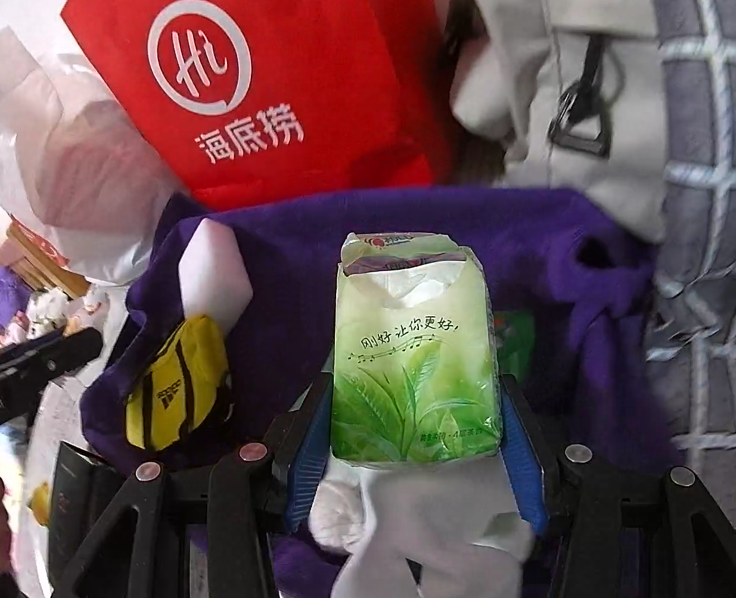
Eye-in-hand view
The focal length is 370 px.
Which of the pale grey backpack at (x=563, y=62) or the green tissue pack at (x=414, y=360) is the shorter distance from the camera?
the green tissue pack
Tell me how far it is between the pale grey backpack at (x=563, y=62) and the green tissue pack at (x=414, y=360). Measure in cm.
approximately 15.4 cm
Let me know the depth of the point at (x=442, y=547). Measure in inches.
approximately 3.7 in
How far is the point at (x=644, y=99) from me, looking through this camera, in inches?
approximately 4.4 in
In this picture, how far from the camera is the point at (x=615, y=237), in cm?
approximately 12.8 cm
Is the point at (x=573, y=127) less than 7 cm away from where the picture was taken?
no
